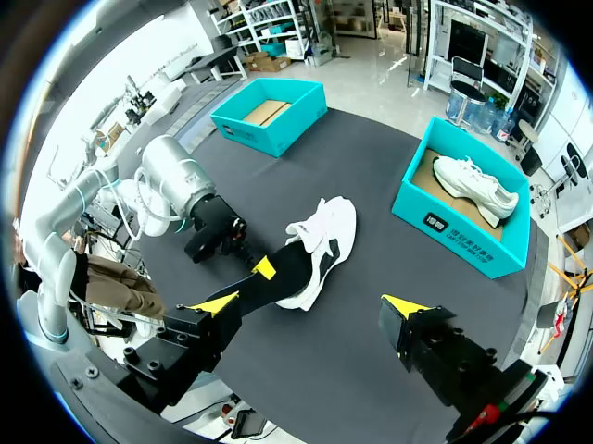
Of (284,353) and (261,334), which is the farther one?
(261,334)

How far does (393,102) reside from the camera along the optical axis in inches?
69.08

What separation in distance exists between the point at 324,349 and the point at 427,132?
59.0 cm

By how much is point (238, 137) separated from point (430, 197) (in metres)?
0.68

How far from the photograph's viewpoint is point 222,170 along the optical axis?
66.1cm

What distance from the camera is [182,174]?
292 millimetres

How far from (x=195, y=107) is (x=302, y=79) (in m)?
1.95

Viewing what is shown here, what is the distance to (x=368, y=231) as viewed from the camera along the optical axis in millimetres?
471

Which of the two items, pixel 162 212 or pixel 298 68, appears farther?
pixel 298 68

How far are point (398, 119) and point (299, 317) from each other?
6.610ft

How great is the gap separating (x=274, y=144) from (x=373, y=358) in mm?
652

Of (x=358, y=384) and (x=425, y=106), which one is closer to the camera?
(x=358, y=384)

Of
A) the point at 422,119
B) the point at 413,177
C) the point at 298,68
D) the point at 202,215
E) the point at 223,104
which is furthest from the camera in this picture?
the point at 298,68

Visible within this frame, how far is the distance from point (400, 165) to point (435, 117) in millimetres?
193

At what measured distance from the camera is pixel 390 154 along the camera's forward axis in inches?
21.49

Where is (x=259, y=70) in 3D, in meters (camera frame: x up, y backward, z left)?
(3.004, -2.734, 0.977)

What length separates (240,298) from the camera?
0.30 metres

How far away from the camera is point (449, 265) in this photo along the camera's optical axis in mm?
394

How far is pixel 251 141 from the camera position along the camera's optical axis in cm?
62.0

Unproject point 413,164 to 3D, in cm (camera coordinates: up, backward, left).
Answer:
(13.7, -36.4, -22.2)

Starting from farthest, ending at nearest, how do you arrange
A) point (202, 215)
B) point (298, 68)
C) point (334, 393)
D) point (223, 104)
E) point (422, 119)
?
point (298, 68) → point (422, 119) → point (223, 104) → point (334, 393) → point (202, 215)

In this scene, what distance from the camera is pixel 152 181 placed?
0.29 m

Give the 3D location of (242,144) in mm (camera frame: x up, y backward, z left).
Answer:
(332, -695, 275)
